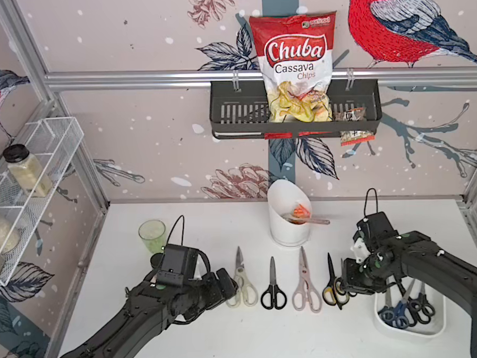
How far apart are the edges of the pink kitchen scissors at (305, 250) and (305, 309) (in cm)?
17.5
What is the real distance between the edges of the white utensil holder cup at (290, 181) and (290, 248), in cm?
19.2
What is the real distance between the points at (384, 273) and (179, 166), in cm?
71.3
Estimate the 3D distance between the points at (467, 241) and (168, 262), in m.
0.894
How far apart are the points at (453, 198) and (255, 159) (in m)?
0.657
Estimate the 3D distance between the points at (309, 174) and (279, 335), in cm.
52.8
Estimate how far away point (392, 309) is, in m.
0.972
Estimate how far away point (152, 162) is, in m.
1.175
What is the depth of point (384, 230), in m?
0.784
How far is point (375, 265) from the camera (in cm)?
79.3
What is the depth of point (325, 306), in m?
0.991
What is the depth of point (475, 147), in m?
1.179
